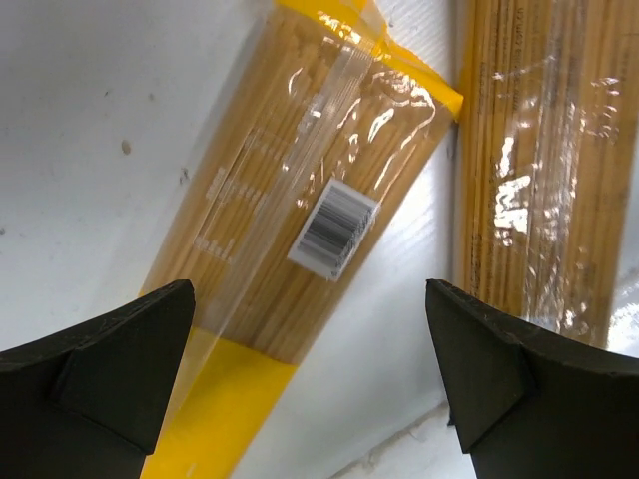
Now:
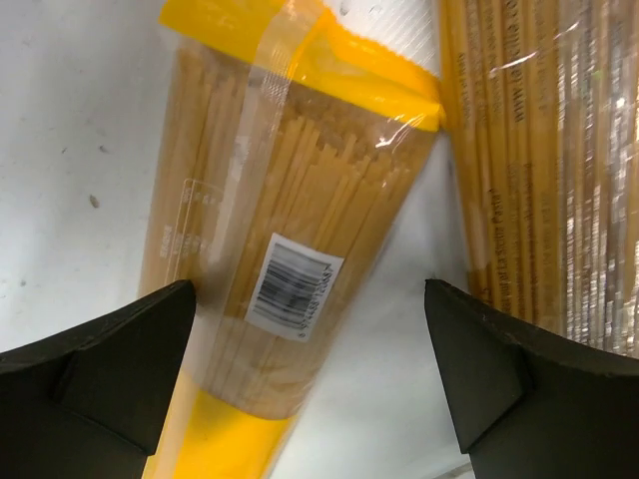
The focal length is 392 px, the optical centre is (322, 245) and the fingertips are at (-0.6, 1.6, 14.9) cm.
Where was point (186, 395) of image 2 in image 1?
[200, 347]
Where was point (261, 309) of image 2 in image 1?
[304, 246]
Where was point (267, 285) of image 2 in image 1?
[315, 224]
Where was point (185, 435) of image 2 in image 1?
[194, 382]
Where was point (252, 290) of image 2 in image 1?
[300, 228]
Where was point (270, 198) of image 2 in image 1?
[335, 147]
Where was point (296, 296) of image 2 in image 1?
[337, 234]
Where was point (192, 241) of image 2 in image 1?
[238, 188]
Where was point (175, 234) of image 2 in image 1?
[225, 177]
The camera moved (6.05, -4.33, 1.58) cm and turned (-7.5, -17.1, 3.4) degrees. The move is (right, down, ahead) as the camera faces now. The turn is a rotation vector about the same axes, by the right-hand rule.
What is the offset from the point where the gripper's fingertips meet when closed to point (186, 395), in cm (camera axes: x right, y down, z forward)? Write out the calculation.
Same point in image 1: (200, 347)
Lens distortion: small
Without the rotation = (200, 347) rotated by (7.5, 17.1, -3.4) degrees = (327, 293)
Shift in x = 327 - 186 = 141 px
Pixels from centre = 327 - 322 = 5 px
Depth = (focal length · move right - pixels from centre · move ahead) / shift = (392 · 6.05 - 5 · 1.58) / 141 = (2371.6 - 7.9) / 141 = 2363.7 / 141 = 16.8 cm
Right of the camera ≈ -5.9 cm
Down from the camera ≈ 6.5 cm
From the fingertips = (right, down, depth) - fingertips = (-5.9, 6.5, 16.8) - (-0.6, 1.6, 14.9) = (-5.3, 4.9, 1.9) cm
Is that point where the fingertips would close? no
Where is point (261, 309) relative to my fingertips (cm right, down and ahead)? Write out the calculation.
Same point in image 1: (304, 246)
Lens distortion: small
Without the rotation = (304, 246) rotated by (7.5, 17.1, -3.4) degrees = (422, 191)
Shift in x = 422 - 261 = 161 px
Pixels from centre = 422 - 322 = 100 px
Depth = (focal length · move right - pixels from centre · move ahead) / shift = (392 · 6.05 - 100 · 1.58) / 161 = (2371.6 - 158) / 161 = 2213.6 / 161 = 13.7 cm
Right of the camera = (x - centre x) · depth / focal length = (261 - 322) · 13.7 / 392 = -2.1 cm
Down from the camera = (y - centre y) · depth / focal length = (309 - 245) · 13.7 / 392 = 2.2 cm
From the fingertips = (right, down, depth) - fingertips = (-2.1, 2.2, 13.7) - (-0.6, 1.6, 14.9) = (-1.5, 0.6, -1.2) cm
Is that point where the fingertips would close? yes
